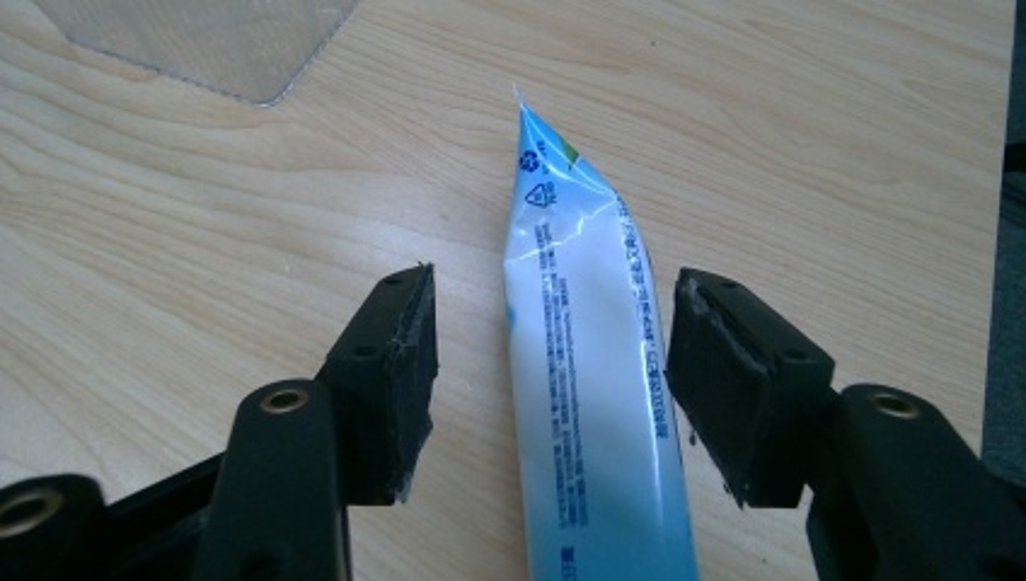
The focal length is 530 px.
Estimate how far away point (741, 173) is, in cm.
21.2
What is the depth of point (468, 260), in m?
0.19
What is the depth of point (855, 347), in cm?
18.2
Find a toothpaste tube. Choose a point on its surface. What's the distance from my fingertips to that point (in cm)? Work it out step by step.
Where the fingertips would meet: pixel (553, 321), depth: about 11.2 cm
Toothpaste tube: pixel (608, 519), depth: about 12.0 cm
Ahead = object depth - fingertip depth = 12.0 - 11.2 = 0.8 cm
Right of the fingertips: about 1.3 cm
Down from the fingertips: about 4.6 cm
Distance = sqrt(ahead^2 + right^2 + down^2) = sqrt(0.8^2 + 1.3^2 + 4.6^2) = 4.8 cm
